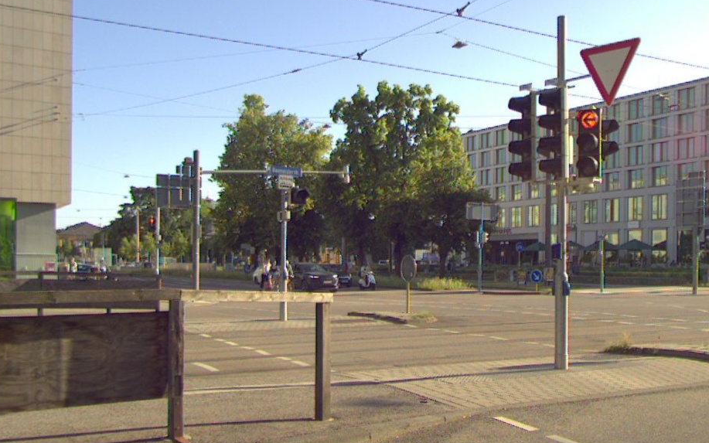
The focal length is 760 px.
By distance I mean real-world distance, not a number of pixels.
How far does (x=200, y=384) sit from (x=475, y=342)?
612 cm

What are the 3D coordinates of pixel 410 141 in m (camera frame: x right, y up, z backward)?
(4.84, 6.48, -65.37)

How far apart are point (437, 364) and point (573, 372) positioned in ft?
5.40

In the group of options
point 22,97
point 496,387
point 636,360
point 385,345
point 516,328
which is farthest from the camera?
point 22,97

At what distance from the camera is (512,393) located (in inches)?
302

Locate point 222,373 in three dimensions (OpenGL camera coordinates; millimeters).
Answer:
(-1517, -1678, -8731)

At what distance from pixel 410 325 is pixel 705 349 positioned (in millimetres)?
6314

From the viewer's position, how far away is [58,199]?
4031 cm

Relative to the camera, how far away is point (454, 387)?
25.6 ft

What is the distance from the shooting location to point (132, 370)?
5.49 meters

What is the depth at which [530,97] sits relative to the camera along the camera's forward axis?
980 cm

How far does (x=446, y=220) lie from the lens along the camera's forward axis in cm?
5910

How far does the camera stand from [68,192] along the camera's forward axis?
3815cm

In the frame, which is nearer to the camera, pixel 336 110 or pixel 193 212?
pixel 193 212

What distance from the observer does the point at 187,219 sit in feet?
111

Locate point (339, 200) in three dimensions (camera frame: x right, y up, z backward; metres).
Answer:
(-1.37, 1.82, -69.31)

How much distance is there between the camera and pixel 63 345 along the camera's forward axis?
210 inches

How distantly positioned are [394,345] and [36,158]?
30182 mm

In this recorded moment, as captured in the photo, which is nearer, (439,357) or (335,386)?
(335,386)

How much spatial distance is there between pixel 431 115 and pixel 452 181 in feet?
34.3

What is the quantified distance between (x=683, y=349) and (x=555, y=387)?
3986mm

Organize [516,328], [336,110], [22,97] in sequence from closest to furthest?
[516,328] → [22,97] → [336,110]

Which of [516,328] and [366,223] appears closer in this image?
[516,328]
